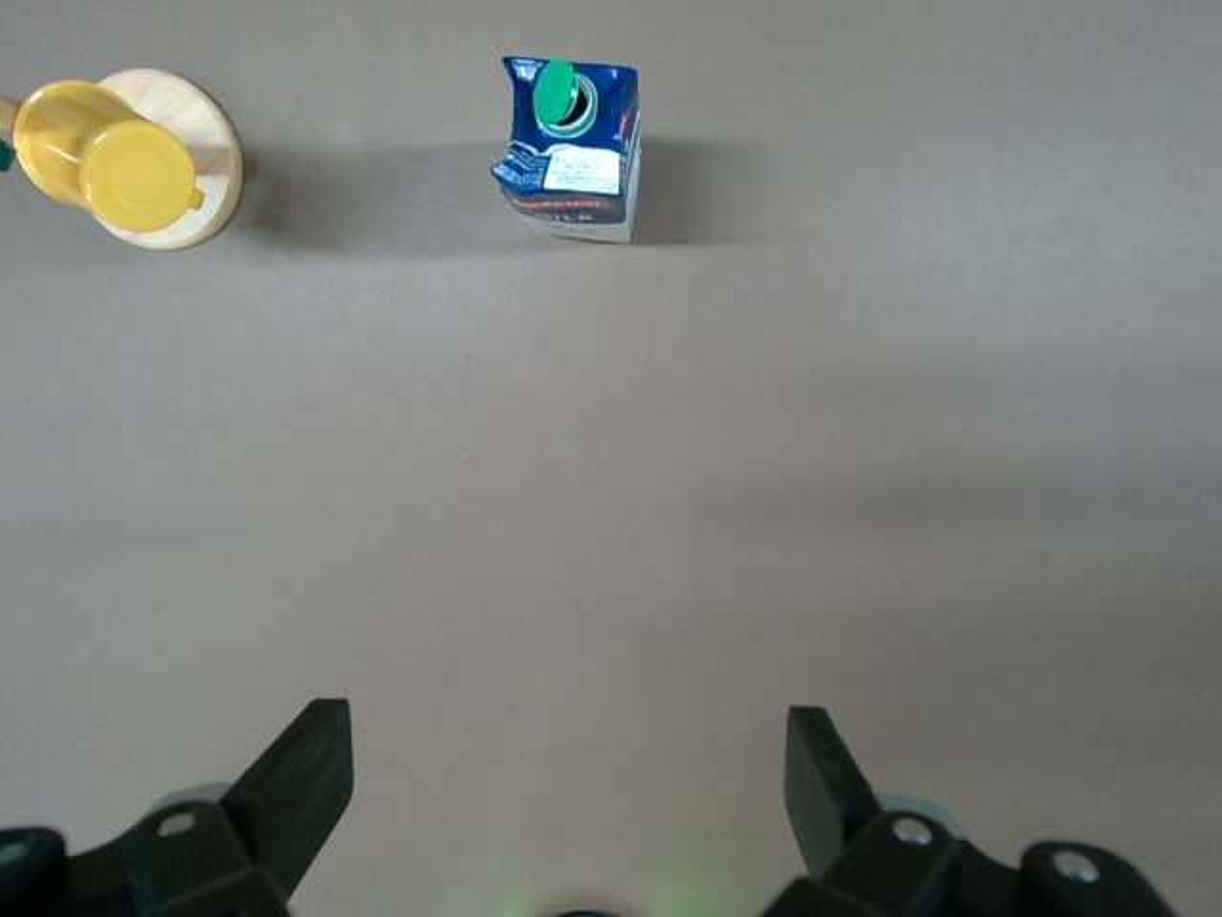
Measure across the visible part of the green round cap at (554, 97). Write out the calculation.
Actual span ≈ 3.1 cm
Endpoints: (554, 60), (554, 123)
Span in pixels = 123 − 60 = 63 px
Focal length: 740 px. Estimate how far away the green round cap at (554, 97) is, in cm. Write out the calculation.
Distance = focal length × actual span / span in pixels = 740 × 3.1 / 63 = 36.4 cm
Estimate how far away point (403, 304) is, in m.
0.594
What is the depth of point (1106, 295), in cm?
58.0
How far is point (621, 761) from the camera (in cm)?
67.3
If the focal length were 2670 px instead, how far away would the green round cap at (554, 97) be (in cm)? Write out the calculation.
Distance = focal length × actual span / span in pixels = 2670 × 3.1 / 63 = 131.4 cm
